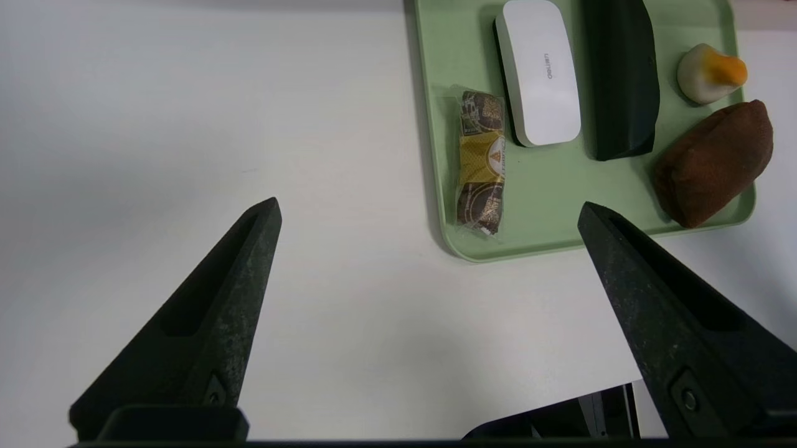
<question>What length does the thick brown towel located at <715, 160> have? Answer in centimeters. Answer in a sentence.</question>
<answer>The true length of the thick brown towel located at <715, 160>, not its pixel size, is 13.0 centimeters.</answer>
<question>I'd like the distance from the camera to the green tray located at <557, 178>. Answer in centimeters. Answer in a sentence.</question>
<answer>Looking through the camera, the green tray located at <557, 178> is about 38.1 centimeters away.</answer>
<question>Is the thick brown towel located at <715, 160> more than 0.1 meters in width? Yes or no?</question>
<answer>no</answer>
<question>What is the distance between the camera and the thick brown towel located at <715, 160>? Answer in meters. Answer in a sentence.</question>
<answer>The z-distance from the camera to the thick brown towel located at <715, 160> is 0.370 meters.</answer>
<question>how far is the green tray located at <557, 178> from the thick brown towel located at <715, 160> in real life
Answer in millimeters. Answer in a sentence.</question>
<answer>Taking depth into account, the thick brown towel located at <715, 160> and the green tray located at <557, 178> are 145 millimeters apart.</answer>
